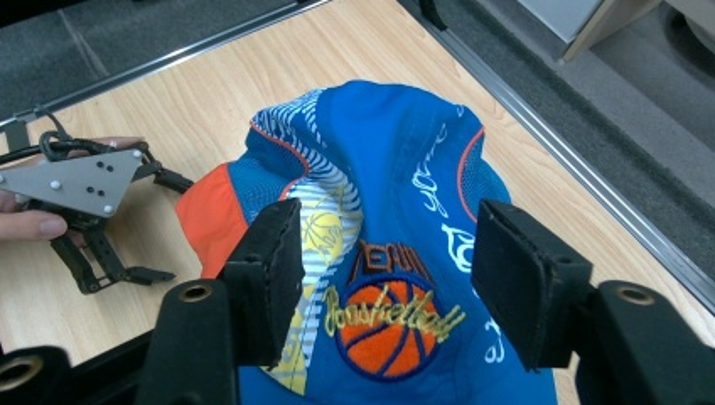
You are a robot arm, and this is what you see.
farther of the spot at pixel (316, 51) and the cap near (397, 228)	The spot at pixel (316, 51)
greater camera distance (the spot at pixel (697, 216), the spot at pixel (130, 120))	The spot at pixel (697, 216)
less depth (the spot at pixel (589, 321) vs the spot at pixel (112, 232))	The spot at pixel (589, 321)
d(the spot at pixel (112, 232), the cap near (397, 228))	38.0 centimetres
estimated depth of the spot at pixel (565, 270)	6.7 centimetres
viewer distance to the spot at pixel (171, 205)	39.8 centimetres
dist the spot at pixel (565, 270) to the spot at pixel (130, 120)	49.6 centimetres
